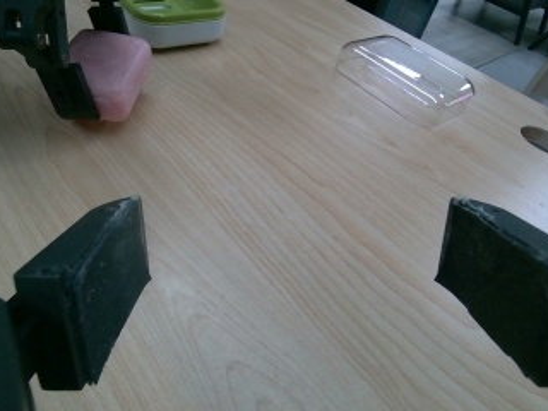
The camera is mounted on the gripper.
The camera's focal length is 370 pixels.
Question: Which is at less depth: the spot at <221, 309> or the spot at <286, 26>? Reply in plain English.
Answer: The spot at <221, 309> is in front.

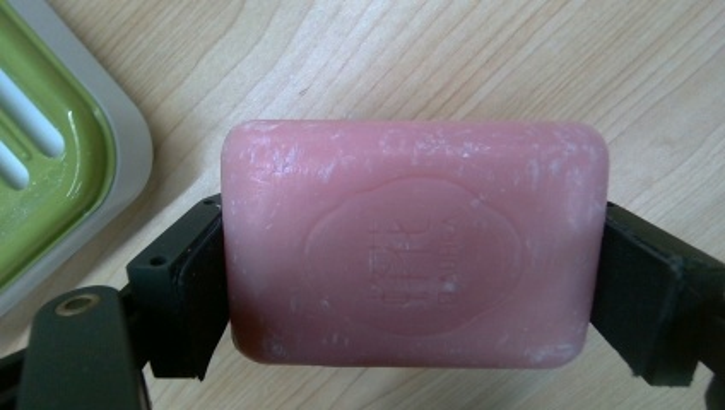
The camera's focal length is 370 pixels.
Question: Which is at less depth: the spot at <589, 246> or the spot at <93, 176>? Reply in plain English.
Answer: The spot at <589, 246> is in front.

